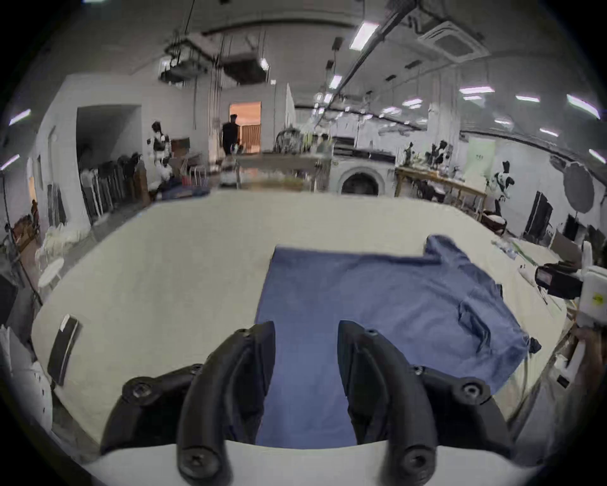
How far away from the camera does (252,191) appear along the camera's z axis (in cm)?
93.3

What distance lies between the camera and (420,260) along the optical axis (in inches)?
16.77

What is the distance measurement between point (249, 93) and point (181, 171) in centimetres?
365.8

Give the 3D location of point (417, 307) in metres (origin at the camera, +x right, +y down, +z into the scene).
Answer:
(0.235, 0.131, 0.310)

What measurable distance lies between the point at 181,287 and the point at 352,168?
1451 millimetres

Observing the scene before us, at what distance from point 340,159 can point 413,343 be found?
140.8 centimetres

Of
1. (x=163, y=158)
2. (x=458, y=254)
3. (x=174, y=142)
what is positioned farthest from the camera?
(x=174, y=142)

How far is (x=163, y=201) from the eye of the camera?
744mm

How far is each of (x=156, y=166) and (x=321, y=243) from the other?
379.1 centimetres

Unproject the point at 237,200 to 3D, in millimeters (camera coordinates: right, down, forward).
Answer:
(-311, -201, 796)

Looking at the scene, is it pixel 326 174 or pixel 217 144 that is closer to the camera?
pixel 326 174

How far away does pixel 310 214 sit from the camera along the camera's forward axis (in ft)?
2.253

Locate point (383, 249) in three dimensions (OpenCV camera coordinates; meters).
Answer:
(0.235, 0.019, 0.497)

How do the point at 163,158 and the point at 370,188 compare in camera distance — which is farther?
the point at 163,158

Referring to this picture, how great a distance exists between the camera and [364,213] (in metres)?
0.751

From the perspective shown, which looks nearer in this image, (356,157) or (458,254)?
(458,254)

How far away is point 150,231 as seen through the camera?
49.3 cm

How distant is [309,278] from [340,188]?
1.287m

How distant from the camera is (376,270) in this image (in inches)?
15.86

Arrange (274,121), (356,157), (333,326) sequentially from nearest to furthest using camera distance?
(333,326) < (356,157) < (274,121)

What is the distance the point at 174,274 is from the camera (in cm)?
33.9

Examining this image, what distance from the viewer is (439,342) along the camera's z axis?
9.26 inches

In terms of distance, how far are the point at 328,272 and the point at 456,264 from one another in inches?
15.89
